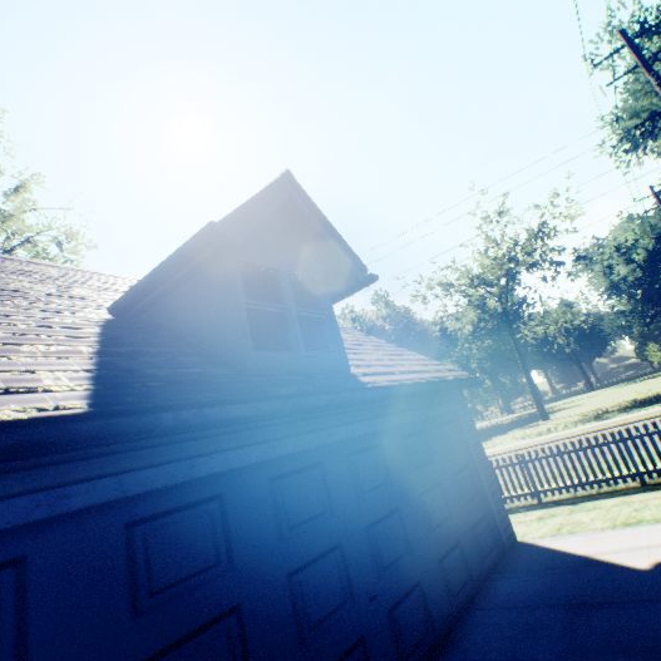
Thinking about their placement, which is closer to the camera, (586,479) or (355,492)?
(355,492)

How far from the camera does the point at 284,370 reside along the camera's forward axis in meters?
5.45

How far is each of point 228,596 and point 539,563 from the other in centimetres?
585

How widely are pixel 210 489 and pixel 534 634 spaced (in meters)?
4.45

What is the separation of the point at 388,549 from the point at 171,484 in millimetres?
3192

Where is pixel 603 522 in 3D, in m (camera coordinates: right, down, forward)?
(5.44, 3.78, 7.90)

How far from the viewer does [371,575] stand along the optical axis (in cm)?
506

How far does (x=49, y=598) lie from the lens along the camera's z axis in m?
2.84

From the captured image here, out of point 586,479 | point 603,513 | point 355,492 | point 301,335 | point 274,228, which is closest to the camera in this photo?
point 355,492

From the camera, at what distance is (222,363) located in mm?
5135

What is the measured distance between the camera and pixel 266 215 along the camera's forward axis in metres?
5.56

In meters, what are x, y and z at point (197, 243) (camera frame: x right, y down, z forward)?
(-1.52, -1.02, 4.69)

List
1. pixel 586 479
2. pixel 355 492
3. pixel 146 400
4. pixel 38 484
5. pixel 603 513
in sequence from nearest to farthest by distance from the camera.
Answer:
pixel 38 484 → pixel 146 400 → pixel 355 492 → pixel 603 513 → pixel 586 479

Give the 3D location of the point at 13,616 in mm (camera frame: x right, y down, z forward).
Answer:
(-1898, 1706, 2691)

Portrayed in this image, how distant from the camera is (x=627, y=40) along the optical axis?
11.0 metres

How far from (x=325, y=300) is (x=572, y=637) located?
5.43m

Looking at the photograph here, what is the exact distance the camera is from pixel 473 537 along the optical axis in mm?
7268

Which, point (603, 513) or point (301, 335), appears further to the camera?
point (603, 513)

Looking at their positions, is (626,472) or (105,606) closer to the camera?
(105,606)

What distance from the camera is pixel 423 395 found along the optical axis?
7786mm

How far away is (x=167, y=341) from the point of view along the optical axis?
5.40 metres

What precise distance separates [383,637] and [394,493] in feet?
5.47

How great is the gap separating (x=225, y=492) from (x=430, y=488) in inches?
158
